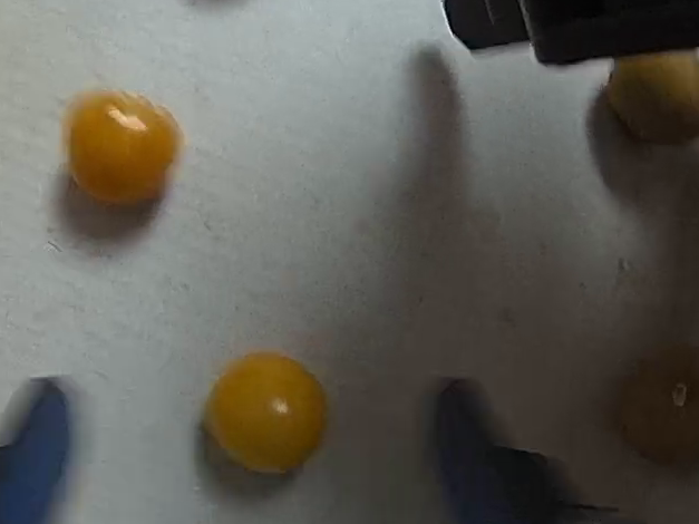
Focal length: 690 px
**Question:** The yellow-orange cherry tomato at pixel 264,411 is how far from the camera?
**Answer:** That's 11.5 cm.

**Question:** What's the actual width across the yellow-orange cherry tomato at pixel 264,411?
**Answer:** I'd put it at 2.2 cm.

